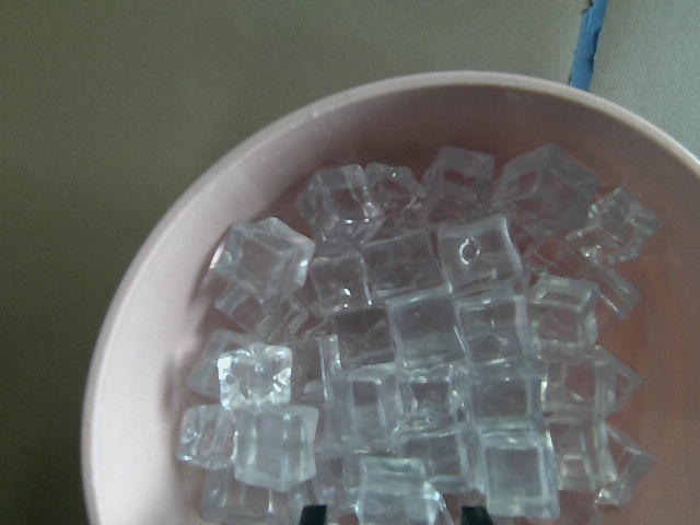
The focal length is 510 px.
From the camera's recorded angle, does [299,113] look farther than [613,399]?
No

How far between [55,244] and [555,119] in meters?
0.205

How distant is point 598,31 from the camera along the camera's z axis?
0.760ft

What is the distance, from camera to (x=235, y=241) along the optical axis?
166mm

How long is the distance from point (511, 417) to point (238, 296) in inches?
4.04

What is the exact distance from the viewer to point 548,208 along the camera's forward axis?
0.554 ft

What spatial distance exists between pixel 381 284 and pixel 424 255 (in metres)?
0.018

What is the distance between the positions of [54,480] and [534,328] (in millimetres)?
218

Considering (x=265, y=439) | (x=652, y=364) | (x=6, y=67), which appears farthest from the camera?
(x=6, y=67)

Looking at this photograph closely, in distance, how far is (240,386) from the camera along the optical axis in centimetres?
16.8

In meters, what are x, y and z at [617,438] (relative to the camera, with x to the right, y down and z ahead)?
(0.100, 0.067, 0.190)

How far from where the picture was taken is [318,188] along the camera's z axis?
0.569ft

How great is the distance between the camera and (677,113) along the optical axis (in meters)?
0.238

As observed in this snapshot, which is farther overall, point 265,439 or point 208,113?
point 208,113

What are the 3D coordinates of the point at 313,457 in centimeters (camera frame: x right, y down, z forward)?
(-1.3, 6.8, 17.4)

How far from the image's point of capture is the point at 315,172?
0.561 ft

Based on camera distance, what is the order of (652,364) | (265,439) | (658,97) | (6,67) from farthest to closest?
1. (658,97)
2. (6,67)
3. (652,364)
4. (265,439)

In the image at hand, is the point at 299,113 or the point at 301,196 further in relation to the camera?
the point at 301,196

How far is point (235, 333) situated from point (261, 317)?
16 millimetres

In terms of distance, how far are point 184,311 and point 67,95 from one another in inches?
4.65

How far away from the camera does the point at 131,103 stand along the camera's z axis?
0.218 meters

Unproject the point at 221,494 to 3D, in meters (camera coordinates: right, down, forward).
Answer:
(-0.046, 0.082, 0.178)

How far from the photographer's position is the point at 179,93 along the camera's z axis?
219 millimetres
